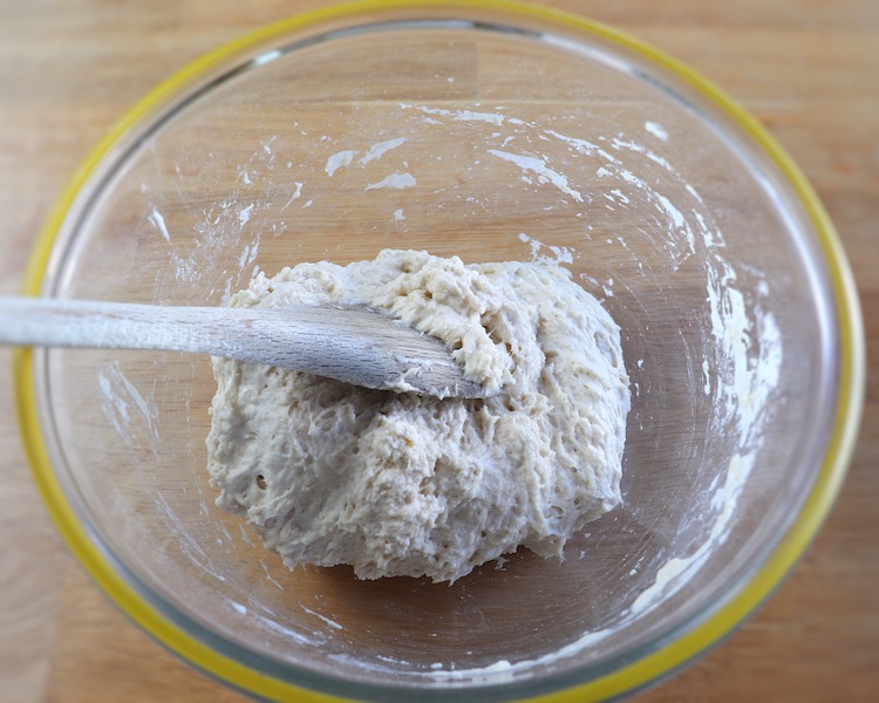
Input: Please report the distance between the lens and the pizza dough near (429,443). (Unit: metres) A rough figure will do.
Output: 0.34 metres
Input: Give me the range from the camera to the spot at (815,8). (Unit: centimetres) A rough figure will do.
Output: 46 centimetres
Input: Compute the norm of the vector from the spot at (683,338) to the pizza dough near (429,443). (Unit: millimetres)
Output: 87 millimetres
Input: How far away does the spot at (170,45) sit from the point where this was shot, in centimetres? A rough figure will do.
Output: 46 centimetres
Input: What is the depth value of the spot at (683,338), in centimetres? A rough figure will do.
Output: 37 centimetres
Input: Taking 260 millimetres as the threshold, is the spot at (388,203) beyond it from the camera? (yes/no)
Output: yes
